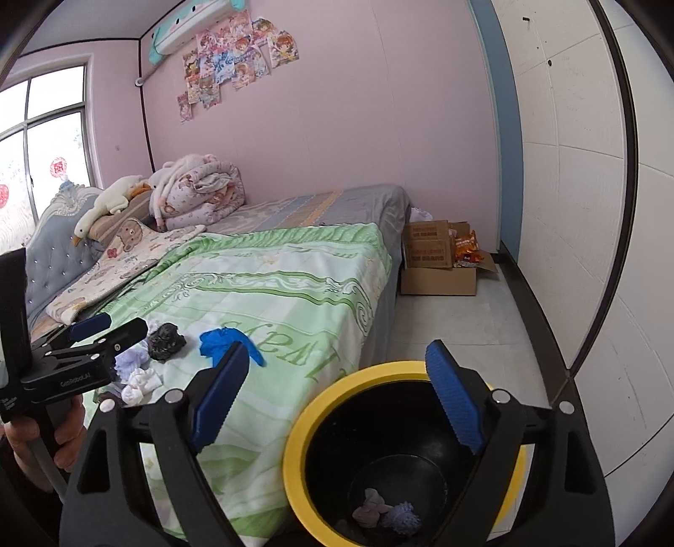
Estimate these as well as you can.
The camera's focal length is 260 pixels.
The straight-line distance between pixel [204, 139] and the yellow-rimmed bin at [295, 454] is 7.5 feet.
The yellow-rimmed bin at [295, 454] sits 0.8 feet from the camera.
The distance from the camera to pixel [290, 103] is 4.8 feet.
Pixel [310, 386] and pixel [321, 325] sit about 0.4 feet from each other.
